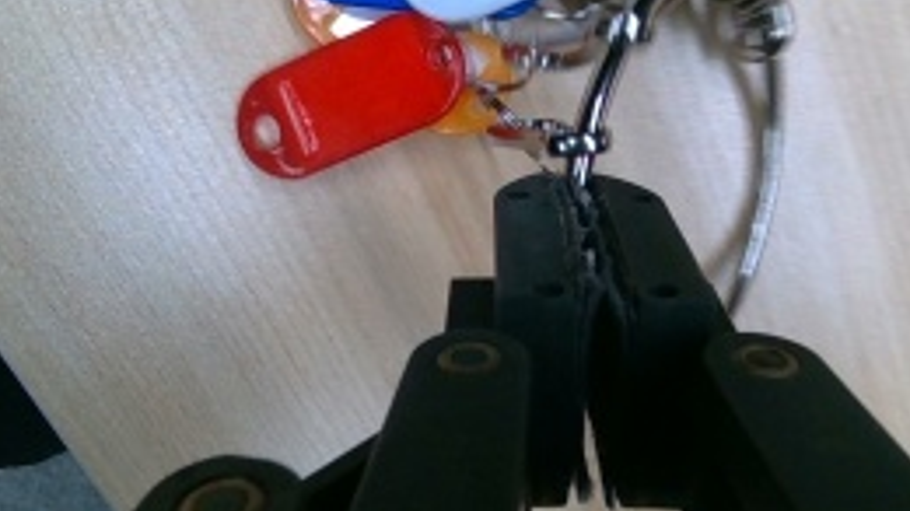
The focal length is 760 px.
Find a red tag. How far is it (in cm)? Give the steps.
Location: (372, 85)
Endpoints: (243, 145), (460, 48)
Size in pixels = sqrt((460 - 243)**2 + (145 - 48)**2) = 238 px
Actual size ~ 4.6 cm
Distance = focal length * actual size / size in pixels = 760 * 4.6 / 238 = 14.7 cm
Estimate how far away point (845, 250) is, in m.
0.19
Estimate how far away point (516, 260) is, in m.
0.09
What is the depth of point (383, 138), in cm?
14.8
